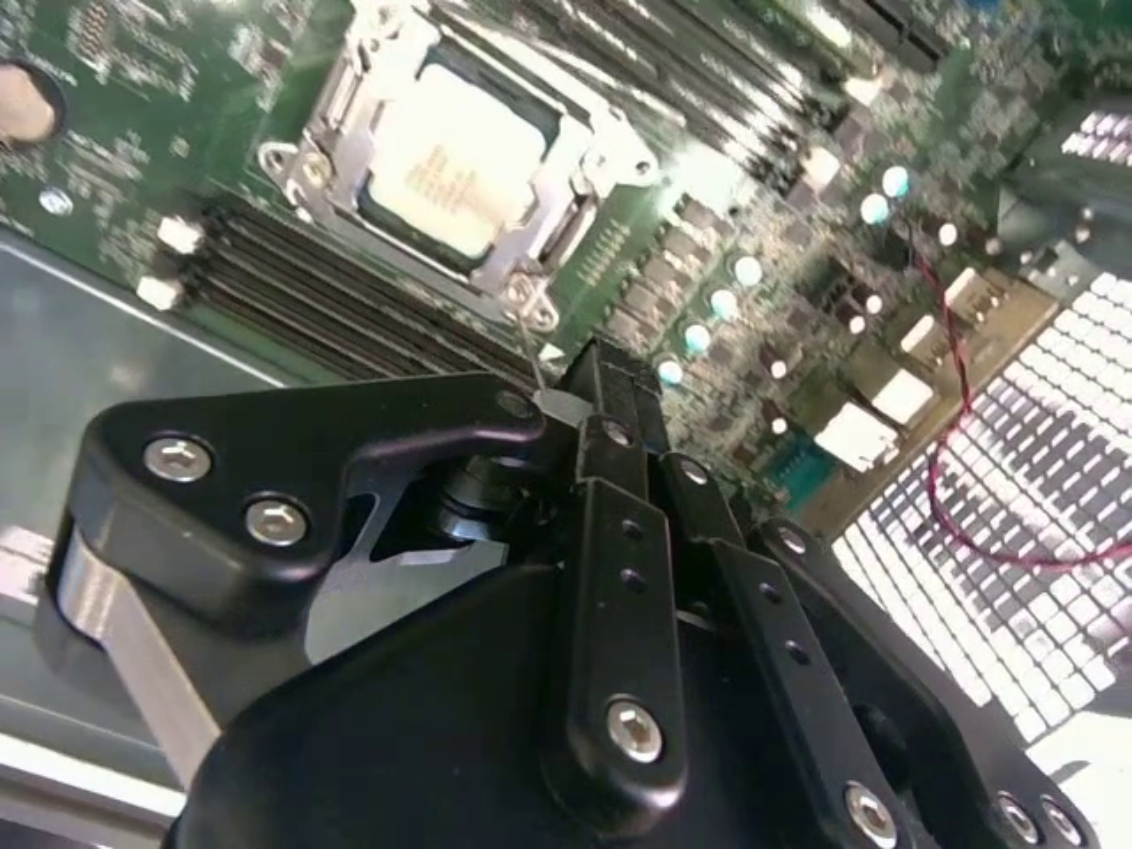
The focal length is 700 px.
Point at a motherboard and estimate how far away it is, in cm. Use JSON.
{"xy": [367, 190], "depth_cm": 20.9}
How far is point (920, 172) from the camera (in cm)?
21.5
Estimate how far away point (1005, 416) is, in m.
0.198
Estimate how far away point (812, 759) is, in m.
0.069
